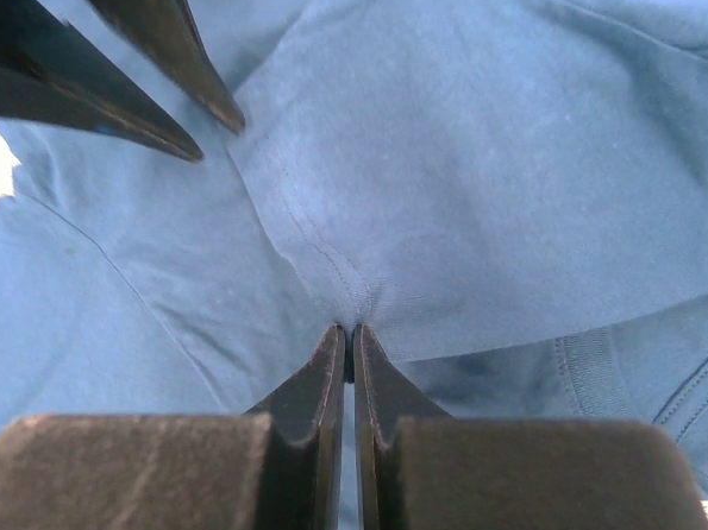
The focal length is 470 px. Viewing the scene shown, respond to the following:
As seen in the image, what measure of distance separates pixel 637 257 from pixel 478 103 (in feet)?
0.286

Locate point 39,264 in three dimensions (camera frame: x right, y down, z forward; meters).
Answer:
(-0.164, 0.000, 0.242)

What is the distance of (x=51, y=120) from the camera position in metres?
0.136

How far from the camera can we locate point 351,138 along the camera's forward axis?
203 millimetres

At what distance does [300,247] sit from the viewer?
20.6 centimetres

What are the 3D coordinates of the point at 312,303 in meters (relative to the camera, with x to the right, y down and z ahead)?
(-0.018, 0.017, 0.207)

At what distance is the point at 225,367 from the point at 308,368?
0.122 metres

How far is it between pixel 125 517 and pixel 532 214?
0.604ft

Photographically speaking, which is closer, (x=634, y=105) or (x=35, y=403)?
(x=634, y=105)

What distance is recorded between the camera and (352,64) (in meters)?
0.203

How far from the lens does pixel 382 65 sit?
0.659 ft

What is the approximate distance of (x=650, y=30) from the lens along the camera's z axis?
166mm

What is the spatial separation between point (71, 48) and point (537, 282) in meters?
0.185

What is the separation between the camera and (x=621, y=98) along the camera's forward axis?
0.598 feet

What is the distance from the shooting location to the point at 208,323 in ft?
0.710

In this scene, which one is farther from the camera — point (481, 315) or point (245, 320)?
point (245, 320)

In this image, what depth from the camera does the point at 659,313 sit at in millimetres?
179

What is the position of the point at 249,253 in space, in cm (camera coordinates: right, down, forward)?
(-4.8, -0.5, 21.5)

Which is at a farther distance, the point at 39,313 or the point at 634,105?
the point at 39,313

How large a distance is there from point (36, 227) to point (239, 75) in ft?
0.444

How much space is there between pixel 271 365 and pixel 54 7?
0.211 metres
